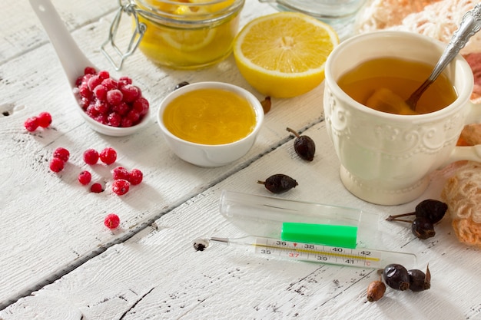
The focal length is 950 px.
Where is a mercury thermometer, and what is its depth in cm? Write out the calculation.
Pixel: (313, 252)
Edge pixels: (197, 240), (415, 262)
Size in pixels = √((415 - 197)² + (262 - 240)²) = 219 px
Real size ≈ 12.9 cm
Depth = focal length × real size / size in pixels = 950 × 12.9 / 219 = 56.0 cm
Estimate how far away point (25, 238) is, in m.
0.560
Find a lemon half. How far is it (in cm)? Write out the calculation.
Pixel: (284, 53)
Edge pixels: (236, 61), (338, 43)
Size in pixels = √((338 - 236)² + (61 - 43)²) = 104 px
Real size ≈ 7.2 cm
Depth = focal length × real size / size in pixels = 950 × 7.2 / 104 = 65.8 cm
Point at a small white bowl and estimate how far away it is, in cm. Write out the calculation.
Pixel: (210, 150)
Edge pixels: (164, 138), (263, 121)
Size in pixels = √((263 - 164)² + (138 - 121)²) = 100 px
Real size ≈ 6.2 cm
Depth = focal length × real size / size in pixels = 950 × 6.2 / 100 = 58.9 cm
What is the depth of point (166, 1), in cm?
63.7
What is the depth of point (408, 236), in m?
0.568
